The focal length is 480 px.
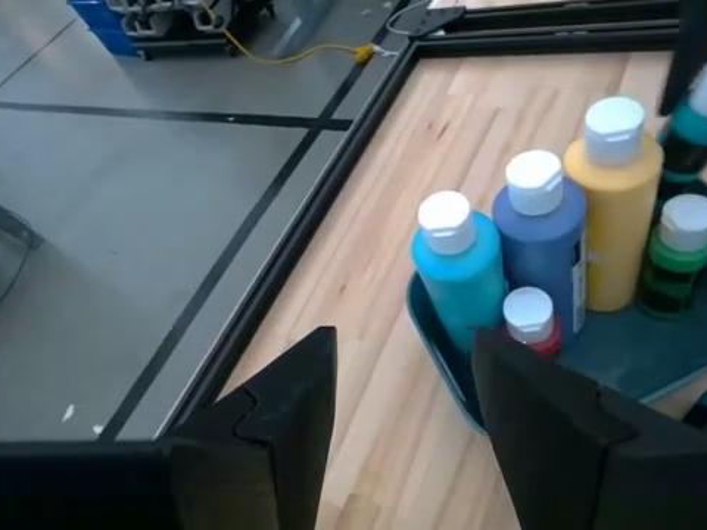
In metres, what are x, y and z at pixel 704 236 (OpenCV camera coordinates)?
(0.201, -0.016, 0.266)

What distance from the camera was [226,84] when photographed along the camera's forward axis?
2.63 metres

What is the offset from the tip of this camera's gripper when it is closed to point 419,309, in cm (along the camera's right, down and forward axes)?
(3.1, 1.0, 20.9)

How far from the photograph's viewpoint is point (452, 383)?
28.5 centimetres

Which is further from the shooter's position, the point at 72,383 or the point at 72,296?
the point at 72,296

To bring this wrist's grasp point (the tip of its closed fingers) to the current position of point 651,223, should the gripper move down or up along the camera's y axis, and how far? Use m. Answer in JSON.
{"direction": "up", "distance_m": 0.046}

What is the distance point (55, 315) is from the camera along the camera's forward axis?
2005 millimetres

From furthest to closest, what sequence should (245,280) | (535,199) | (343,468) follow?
(245,280)
(343,468)
(535,199)

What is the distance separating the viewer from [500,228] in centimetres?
26.1

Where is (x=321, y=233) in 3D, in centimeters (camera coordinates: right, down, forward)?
(-3.3, -3.3, 50.4)

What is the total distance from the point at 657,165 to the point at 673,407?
0.16 meters

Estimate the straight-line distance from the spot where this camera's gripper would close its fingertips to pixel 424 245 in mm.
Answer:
159

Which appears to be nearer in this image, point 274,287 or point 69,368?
point 274,287

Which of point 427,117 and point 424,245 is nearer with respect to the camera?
point 424,245

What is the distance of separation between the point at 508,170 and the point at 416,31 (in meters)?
0.46

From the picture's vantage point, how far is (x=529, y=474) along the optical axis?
0.256 ft

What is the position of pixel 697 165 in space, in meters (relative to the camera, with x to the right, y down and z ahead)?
(0.194, -0.056, 0.262)

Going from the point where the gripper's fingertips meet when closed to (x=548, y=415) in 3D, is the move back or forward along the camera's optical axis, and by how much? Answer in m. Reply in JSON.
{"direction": "back", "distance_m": 0.039}

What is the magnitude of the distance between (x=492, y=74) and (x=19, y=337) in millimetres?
2187

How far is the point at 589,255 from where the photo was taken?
29.6 centimetres

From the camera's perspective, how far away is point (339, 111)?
212.8 centimetres

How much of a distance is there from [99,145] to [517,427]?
10.211 ft

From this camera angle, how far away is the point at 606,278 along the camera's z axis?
310 millimetres

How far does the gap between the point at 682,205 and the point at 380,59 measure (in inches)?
85.96

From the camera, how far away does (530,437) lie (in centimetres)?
7.7

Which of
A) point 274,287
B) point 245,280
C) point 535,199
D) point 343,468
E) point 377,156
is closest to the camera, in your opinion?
point 535,199

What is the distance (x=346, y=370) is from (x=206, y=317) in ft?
4.61
